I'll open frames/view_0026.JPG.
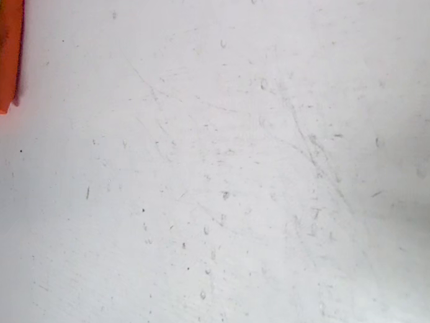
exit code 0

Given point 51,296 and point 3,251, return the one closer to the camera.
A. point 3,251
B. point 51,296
B
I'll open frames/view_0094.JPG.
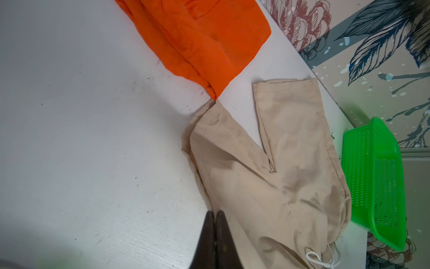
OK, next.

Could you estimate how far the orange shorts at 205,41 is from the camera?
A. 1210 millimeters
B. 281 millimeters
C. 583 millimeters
B
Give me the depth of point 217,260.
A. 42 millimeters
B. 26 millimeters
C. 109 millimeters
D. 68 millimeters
D
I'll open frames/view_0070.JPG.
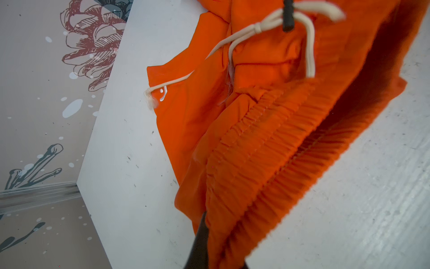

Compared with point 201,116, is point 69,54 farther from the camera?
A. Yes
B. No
A
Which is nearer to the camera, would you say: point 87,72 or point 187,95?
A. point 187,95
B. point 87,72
A
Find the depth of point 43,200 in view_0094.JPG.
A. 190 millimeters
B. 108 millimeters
A
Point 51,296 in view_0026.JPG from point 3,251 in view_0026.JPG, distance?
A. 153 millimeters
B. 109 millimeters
B
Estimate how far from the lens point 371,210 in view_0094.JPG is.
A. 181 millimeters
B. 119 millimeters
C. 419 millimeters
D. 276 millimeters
C
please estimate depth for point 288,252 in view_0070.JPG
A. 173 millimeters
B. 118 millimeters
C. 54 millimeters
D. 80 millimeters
A
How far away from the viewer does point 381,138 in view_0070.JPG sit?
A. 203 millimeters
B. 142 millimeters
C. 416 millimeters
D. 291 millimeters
B
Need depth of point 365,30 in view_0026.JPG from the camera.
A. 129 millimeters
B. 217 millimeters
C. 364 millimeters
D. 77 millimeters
A
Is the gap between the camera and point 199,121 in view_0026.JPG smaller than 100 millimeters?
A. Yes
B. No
B
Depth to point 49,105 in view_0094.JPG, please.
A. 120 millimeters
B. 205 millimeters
B
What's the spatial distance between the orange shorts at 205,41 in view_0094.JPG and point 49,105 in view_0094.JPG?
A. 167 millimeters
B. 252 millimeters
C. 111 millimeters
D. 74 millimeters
B
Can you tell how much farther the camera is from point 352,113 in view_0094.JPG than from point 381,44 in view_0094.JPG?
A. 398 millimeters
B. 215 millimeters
B
